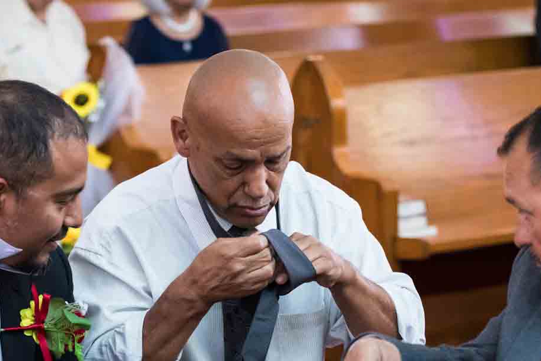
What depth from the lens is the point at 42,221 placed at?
2.23m

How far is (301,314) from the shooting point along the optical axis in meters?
2.58

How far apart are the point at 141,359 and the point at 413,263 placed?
7.50 ft

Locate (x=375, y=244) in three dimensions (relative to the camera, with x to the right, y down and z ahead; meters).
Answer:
(0.21, 0.13, 2.68)

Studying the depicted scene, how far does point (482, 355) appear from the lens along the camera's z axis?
88.6 inches

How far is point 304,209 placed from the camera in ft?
8.64

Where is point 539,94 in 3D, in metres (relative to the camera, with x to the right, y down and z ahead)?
(1.00, -0.32, 5.03)

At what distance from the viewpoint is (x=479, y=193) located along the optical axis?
4.67 m

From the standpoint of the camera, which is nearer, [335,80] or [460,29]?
[335,80]

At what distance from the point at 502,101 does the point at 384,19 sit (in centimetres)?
306

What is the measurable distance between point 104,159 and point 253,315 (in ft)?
8.53

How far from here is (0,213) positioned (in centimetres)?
222

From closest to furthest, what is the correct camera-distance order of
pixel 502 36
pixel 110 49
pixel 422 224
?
pixel 422 224
pixel 110 49
pixel 502 36

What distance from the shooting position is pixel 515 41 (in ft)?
22.3

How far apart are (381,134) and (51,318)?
2.47 m

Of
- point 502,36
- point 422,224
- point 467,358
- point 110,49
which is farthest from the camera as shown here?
point 502,36

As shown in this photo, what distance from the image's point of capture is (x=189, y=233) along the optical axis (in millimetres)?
2540

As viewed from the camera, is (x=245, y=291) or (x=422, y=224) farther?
(x=422, y=224)

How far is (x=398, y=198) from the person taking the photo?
4.34 metres

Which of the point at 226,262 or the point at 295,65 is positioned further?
the point at 295,65

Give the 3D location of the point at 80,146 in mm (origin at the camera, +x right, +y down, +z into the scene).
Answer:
(-318, -57, 2265)

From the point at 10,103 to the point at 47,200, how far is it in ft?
0.56

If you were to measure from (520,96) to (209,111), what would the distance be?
2779 mm
